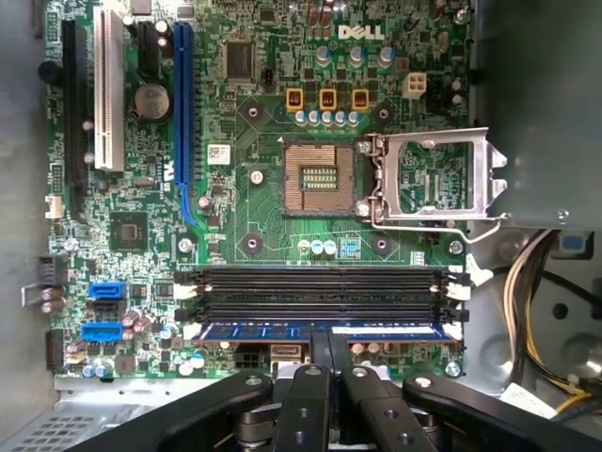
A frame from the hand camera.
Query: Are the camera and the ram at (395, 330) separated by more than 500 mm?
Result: No
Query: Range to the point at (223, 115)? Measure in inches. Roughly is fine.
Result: It's 8 in away.
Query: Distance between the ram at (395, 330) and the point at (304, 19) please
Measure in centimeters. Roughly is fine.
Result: I'd say 18 cm.
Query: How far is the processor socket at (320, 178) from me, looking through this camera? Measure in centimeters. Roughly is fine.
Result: About 21 cm.
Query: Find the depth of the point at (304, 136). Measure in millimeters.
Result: It's about 214 mm away.
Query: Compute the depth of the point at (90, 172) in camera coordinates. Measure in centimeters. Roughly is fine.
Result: Close to 21 cm.
